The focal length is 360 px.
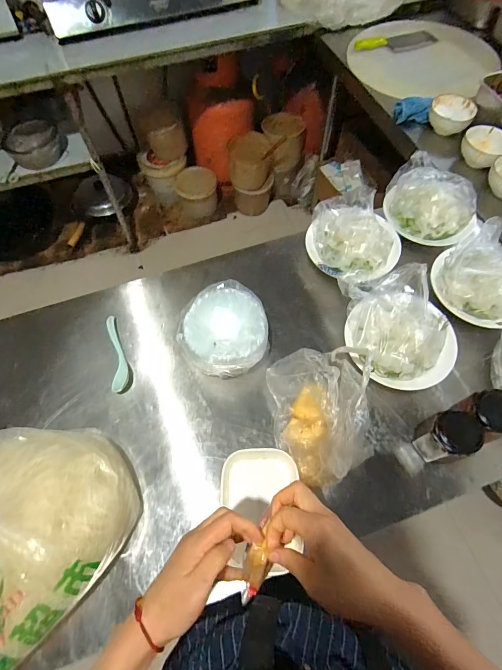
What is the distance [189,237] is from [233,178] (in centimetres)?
37.0

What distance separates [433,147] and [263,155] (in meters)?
0.922

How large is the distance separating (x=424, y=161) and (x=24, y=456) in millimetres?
943

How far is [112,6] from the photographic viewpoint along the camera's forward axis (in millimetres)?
1186

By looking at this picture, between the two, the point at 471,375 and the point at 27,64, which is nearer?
the point at 471,375

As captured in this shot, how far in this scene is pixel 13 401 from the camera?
662 millimetres

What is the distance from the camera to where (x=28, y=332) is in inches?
28.91

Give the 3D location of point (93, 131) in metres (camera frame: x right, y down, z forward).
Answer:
(-0.787, -1.018, 1.792)

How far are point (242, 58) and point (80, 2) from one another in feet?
2.342

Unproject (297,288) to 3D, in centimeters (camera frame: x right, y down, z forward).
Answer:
(9.9, -9.9, 76.5)

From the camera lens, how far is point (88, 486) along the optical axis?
0.495 m

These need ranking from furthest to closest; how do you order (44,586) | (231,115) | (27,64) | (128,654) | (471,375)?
(231,115)
(27,64)
(471,375)
(44,586)
(128,654)

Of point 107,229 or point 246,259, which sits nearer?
point 246,259

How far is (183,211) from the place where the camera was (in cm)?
189.0

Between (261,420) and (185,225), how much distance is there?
1.537 meters

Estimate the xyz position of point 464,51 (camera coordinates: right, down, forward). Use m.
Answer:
(0.722, -0.959, 1.213)

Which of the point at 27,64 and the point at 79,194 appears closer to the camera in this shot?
the point at 27,64

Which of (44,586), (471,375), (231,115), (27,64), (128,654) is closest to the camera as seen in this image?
(128,654)

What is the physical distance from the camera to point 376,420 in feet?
2.062

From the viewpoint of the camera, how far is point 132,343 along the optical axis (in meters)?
0.715

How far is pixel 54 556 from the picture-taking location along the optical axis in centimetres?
44.9

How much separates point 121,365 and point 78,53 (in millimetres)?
1260

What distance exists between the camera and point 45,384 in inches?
26.58
